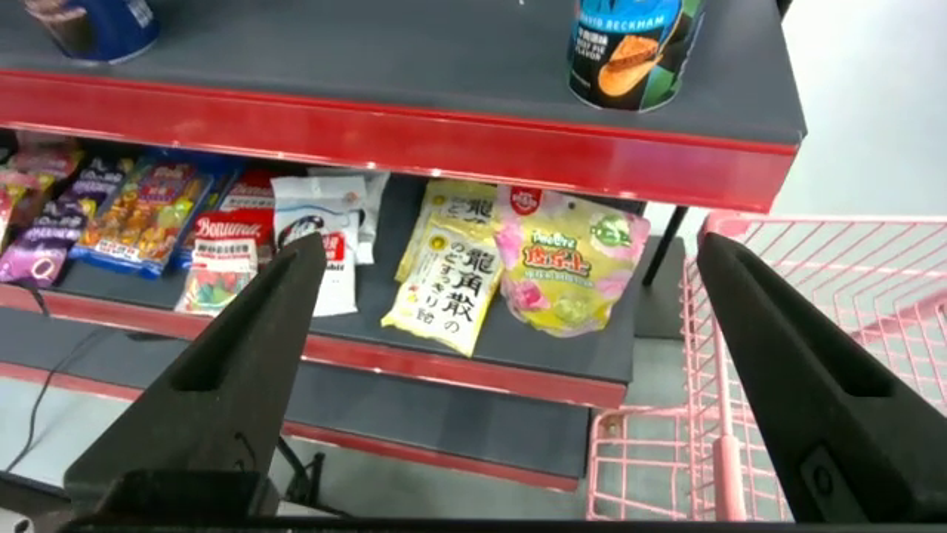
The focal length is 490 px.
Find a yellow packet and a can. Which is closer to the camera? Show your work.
Yellow packet: pixel (449, 287), depth ≈ 66.0 cm
Can: pixel (632, 34), depth ≈ 22.0 cm
Depths: 22.0 < 66.0
Closer to the camera: can
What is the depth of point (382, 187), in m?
0.78
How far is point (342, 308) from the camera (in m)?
0.67
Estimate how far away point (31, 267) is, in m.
0.74
